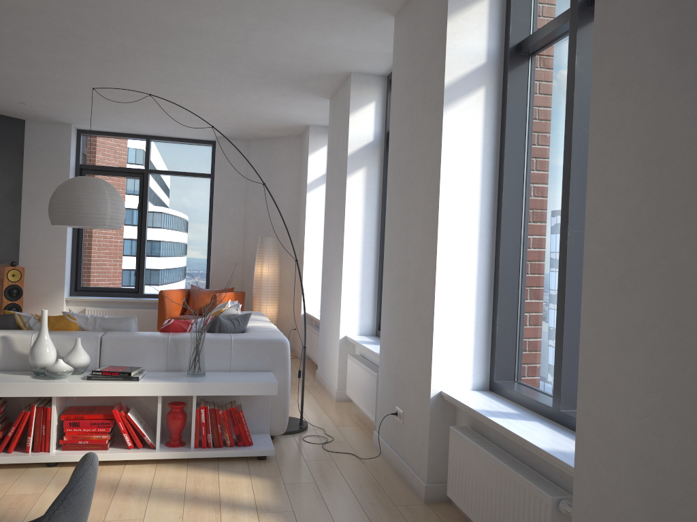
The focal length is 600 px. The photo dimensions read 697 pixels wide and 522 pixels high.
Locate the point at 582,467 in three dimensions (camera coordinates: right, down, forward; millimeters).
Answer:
(750, 663, 1932)

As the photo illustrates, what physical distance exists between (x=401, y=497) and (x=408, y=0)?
305cm

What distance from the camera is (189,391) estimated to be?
3.65 m

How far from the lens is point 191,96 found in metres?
6.60

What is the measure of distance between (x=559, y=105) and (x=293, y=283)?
5.79 metres

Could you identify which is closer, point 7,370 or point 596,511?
point 596,511

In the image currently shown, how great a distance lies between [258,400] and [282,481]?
0.76m

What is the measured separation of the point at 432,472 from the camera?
3.25 m

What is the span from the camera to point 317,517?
118 inches

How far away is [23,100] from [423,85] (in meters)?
5.59

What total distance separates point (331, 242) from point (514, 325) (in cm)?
301

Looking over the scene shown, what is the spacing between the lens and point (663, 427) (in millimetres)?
1605

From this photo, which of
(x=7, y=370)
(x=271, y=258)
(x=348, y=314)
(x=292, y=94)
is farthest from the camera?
(x=271, y=258)

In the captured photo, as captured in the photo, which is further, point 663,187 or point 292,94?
point 292,94

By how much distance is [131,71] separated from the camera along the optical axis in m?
5.76

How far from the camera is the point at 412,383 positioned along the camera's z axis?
3.54 metres

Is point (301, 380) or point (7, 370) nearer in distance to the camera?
point (7, 370)

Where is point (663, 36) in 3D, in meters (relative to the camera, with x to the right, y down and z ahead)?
(0.87, -0.62, 1.67)

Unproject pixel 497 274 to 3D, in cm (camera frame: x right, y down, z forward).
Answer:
(81, 7, 328)

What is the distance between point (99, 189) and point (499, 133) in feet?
10.8

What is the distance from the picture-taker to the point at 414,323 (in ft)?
11.6

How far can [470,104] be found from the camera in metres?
3.28

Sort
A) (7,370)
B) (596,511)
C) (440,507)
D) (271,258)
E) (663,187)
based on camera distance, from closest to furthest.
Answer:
(663,187) → (596,511) → (440,507) → (7,370) → (271,258)
